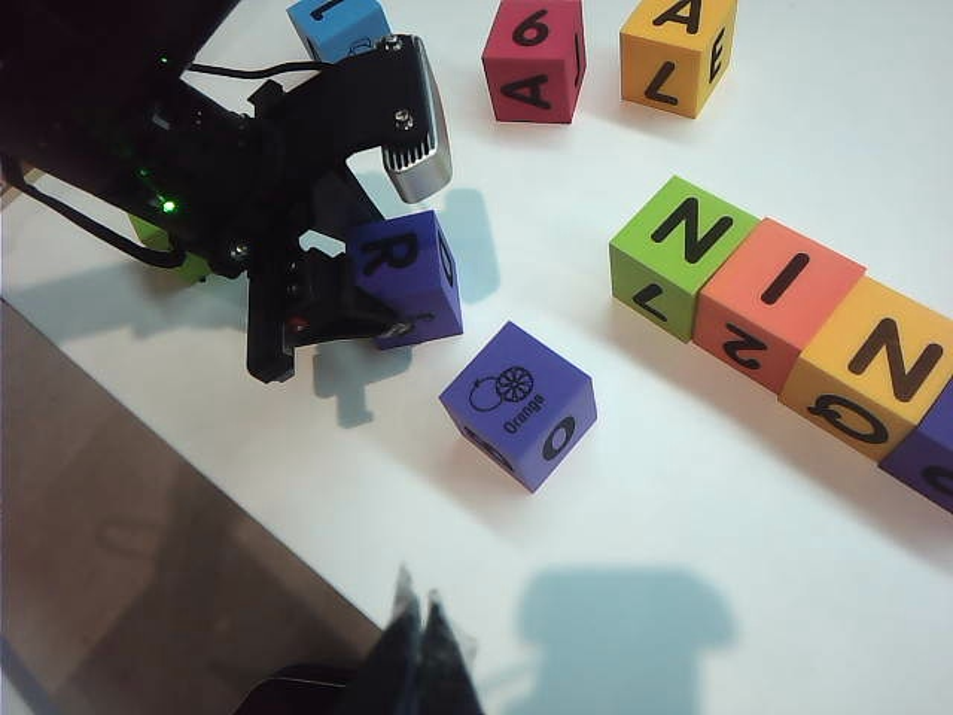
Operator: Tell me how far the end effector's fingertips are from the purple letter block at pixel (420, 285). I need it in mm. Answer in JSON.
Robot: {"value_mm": 260}
